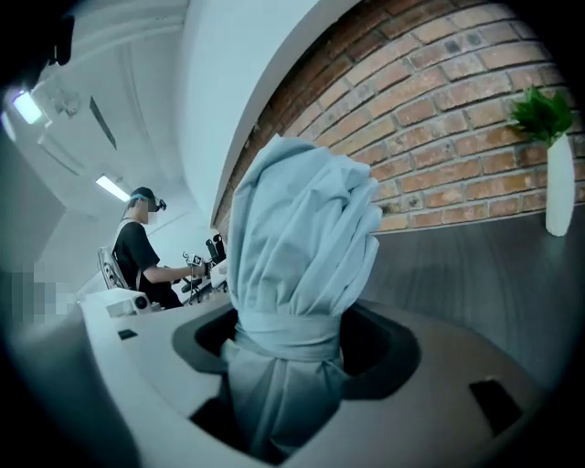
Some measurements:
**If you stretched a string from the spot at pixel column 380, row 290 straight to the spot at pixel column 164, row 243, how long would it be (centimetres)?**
425

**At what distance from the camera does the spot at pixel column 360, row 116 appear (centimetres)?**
32

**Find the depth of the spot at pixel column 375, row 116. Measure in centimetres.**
29

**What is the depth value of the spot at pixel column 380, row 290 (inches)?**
11

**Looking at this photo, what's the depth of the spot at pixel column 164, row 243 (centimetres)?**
275

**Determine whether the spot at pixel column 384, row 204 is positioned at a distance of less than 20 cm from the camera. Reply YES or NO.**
NO.

